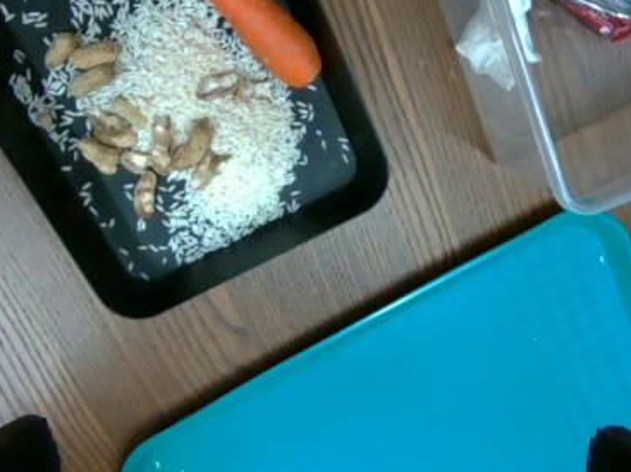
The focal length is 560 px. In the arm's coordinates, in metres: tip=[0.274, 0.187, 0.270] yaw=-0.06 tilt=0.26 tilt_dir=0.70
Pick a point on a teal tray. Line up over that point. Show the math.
Teal tray: pixel (399, 447)
Spot straight below the gripper: (240, 187)
Offset right in the picture ≈ 0.116 m
Offset up in the picture ≈ -0.204 m
Picture right, in the arm's axes = (cos(yaw), sin(yaw)) = (cos(-0.06), sin(-0.06)) = (0.998, -0.060)
Picture up, in the arm's axes = (-sin(yaw), cos(yaw)) = (0.060, 0.998)
Move = offset right × picture right + offset up × picture up = 0.116 × (0.998, -0.060) + (-0.204) × (0.060, 0.998) = (0.104, -0.211) m
Target = tip + move = (0.274, 0.187) + (0.104, -0.211) = (0.378, -0.024) m
Length of the move = √(0.104² + (-0.211)²) = 0.235 m
Lined up before the move (within 0.02 m)? 0.235 ≥ 0.02, so no
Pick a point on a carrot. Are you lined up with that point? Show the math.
Carrot: pixel (270, 31)
Spot straight below the gripper: (240, 187)
Offset right in the picture ≈ 0.018 m
Offset up in the picture ≈ 0.091 m
Picture right, in the arm's axes = (cos(yaw), sin(yaw)) = (cos(-0.06), sin(-0.06)) = (0.998, -0.060)
Picture up, in the arm's axes = (-sin(yaw), cos(yaw)) = (0.060, 0.998)
Move = offset right × picture right + offset up × picture up = 0.018 × (0.998, -0.060) + 0.091 × (0.060, 0.998) = (0.023, 0.090) m
Target = tip + move = (0.274, 0.187) + (0.023, 0.090) = (0.297, 0.277) m
Length of the move = √(0.023² + 0.090²) = 0.093 m
Lined up (within 0.02 m)? 0.093 ≥ 0.02, so no
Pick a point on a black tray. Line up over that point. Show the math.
Black tray: pixel (143, 284)
Spot straight below the gripper: (240, 187)
Offset right in the picture ≈ -0.063 m
Offset up in the picture ≈ -0.062 m
Picture right, in the arm's axes = (cos(yaw), sin(yaw)) = (cos(-0.06), sin(-0.06)) = (0.998, -0.060)
Picture up, in the arm's axes = (-sin(yaw), cos(yaw)) = (0.060, 0.998)
Move = offset right × picture right + offset up × picture up = -0.063 × (0.998, -0.060) + (-0.062) × (0.060, 0.998) = (-0.067, -0.058) m
Target = tip + move = (0.274, 0.187) + (-0.067, -0.058) = (0.207, 0.129) m
Length of the move = √((-0.067)² + (-0.058)²) = 0.089 m
Lined up before the move (within 0.02 m)? 0.089 ≥ 0.02, so no
